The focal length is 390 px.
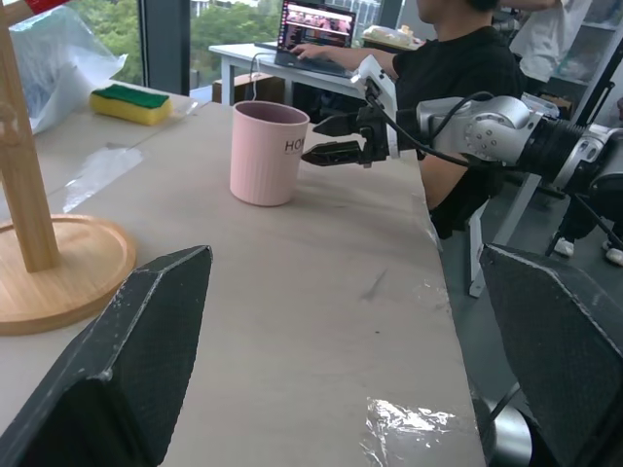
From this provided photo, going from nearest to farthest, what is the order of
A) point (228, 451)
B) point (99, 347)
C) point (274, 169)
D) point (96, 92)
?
point (99, 347)
point (228, 451)
point (274, 169)
point (96, 92)

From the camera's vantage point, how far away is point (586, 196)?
0.360m

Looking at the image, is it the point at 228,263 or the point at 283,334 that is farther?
the point at 228,263

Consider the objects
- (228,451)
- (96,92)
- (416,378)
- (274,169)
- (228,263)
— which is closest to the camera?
(228,451)

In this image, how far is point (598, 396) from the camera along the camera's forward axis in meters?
0.062

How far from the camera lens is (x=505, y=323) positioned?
90 mm

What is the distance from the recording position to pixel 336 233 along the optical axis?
402 mm

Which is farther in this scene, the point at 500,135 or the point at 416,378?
the point at 500,135

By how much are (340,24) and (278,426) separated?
154.7 centimetres

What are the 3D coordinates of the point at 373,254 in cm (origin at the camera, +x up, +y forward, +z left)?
(-1.9, 38.3, -6.1)

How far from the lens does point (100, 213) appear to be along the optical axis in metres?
0.362

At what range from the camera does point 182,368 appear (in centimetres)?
7.9

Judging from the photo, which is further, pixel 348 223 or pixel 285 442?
pixel 348 223

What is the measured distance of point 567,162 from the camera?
0.360 metres

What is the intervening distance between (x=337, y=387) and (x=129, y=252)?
0.628 feet

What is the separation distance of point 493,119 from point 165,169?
36.9 cm

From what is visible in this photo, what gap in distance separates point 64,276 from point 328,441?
8.37 inches

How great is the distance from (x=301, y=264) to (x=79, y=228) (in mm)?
191

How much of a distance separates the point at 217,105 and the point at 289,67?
0.645 metres

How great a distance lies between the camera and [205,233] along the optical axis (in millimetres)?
363

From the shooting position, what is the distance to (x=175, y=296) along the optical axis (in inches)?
3.02

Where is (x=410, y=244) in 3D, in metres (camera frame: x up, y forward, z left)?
(-0.010, 0.410, -0.105)

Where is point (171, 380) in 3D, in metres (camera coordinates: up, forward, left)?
(-0.028, 0.074, 0.027)
